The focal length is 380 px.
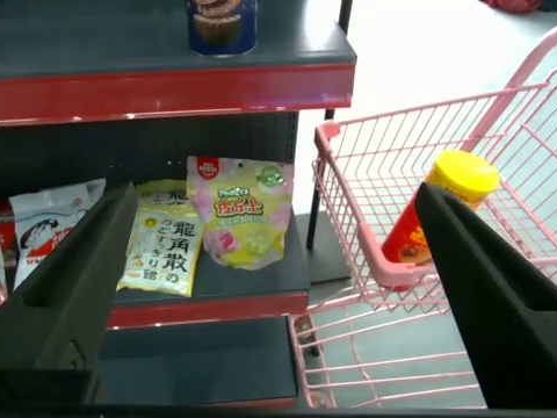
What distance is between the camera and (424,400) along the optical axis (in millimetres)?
1074

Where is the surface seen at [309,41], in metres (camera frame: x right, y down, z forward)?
(0.029, -0.164, 0.375)

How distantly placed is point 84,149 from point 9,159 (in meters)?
0.150

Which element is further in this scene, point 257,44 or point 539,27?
point 539,27

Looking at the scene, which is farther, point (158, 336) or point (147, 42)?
point (158, 336)

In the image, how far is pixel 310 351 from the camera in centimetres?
110.6

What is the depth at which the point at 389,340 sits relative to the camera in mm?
1195

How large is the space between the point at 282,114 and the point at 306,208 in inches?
32.28

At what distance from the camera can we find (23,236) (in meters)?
0.644

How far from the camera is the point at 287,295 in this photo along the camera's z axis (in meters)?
0.660

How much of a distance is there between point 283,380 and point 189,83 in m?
0.817

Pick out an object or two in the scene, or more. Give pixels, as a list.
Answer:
- cart [398, 116]

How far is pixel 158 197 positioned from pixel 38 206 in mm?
225

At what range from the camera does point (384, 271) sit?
1.456ft

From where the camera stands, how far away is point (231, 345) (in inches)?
38.84

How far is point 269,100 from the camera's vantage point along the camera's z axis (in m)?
0.357

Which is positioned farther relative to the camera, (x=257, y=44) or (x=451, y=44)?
(x=451, y=44)

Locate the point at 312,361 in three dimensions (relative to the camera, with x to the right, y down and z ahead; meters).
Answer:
(0.094, 0.437, 1.094)
